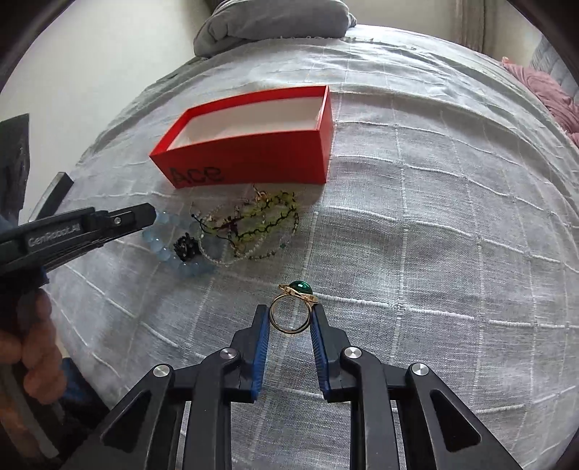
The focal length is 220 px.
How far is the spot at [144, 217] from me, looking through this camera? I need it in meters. Close to 0.134m.
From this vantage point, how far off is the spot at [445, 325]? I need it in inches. Around 4.8in.
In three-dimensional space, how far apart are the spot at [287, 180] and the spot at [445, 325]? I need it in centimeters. Best guess: 17.5cm.
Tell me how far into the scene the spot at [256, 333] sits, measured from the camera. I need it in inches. About 3.6in from the camera.
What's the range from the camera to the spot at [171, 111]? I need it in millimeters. I'd say 363mm.
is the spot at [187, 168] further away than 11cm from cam yes
